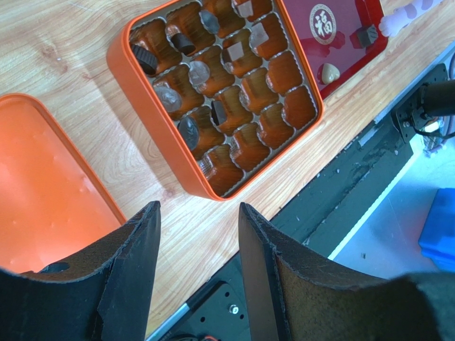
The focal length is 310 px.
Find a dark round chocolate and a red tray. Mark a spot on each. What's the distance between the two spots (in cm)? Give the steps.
Dark round chocolate: at (187, 126), depth ~ 30.5 cm
Red tray: at (334, 49), depth ~ 44.9 cm
Offset in the image plane ~ 25.0 cm
Depth offset = 44.9 - 30.5 = 14.4 cm
Distance = sqrt(offset in the image plane**2 + depth offset**2) = sqrt(25.0**2 + 14.4**2) = 28.9 cm
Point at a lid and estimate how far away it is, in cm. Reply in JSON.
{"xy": [4, 202], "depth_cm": 25.6}
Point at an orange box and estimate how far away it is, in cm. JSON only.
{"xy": [260, 84], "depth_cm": 34.4}
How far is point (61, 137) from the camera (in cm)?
27.5
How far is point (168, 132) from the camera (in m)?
0.278
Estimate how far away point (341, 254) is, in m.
0.476
